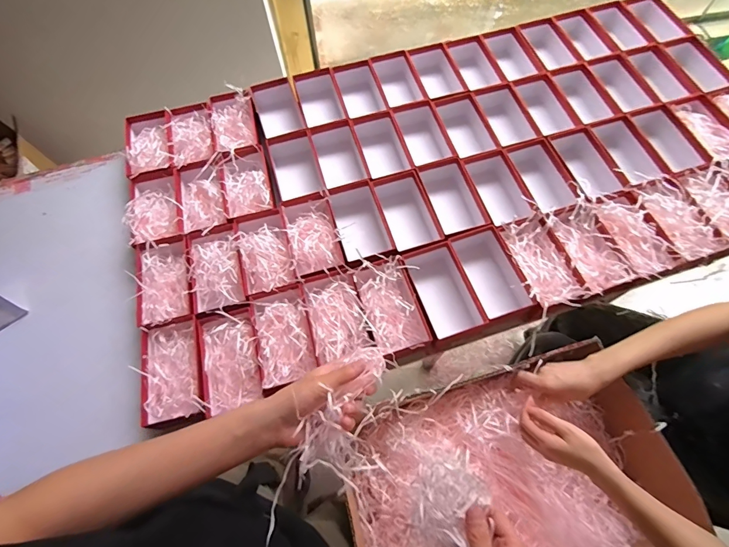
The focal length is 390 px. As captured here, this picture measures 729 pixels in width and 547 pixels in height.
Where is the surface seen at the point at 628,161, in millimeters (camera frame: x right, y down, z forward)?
(537, -228, 787)

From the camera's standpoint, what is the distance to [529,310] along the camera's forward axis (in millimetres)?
645

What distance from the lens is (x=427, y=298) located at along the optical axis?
0.693m

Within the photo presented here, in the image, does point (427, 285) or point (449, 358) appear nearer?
point (427, 285)

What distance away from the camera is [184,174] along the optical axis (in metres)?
0.765

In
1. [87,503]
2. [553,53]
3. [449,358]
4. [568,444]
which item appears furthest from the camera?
[449,358]

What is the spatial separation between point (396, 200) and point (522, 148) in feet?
0.869

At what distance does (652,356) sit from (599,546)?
31.0 cm

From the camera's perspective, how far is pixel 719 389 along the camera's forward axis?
0.701 meters

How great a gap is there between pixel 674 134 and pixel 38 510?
1.069 metres

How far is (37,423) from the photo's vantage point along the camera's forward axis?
78.7 cm

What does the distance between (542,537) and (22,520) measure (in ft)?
2.134

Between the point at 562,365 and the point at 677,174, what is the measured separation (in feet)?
1.380

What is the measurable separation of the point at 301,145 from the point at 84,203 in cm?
49.1

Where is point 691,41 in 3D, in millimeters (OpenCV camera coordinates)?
(712, -504, 841)

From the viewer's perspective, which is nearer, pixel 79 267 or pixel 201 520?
pixel 201 520

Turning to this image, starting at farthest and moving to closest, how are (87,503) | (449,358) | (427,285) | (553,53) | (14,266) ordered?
1. (449,358)
2. (553,53)
3. (14,266)
4. (427,285)
5. (87,503)

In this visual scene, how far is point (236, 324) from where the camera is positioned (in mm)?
637

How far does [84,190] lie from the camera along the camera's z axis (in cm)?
84.5

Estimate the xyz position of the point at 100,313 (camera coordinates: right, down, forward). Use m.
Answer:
(-0.585, 0.087, 0.856)

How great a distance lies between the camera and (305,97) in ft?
2.868

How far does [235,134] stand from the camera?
2.671 feet

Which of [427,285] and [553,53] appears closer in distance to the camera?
[427,285]
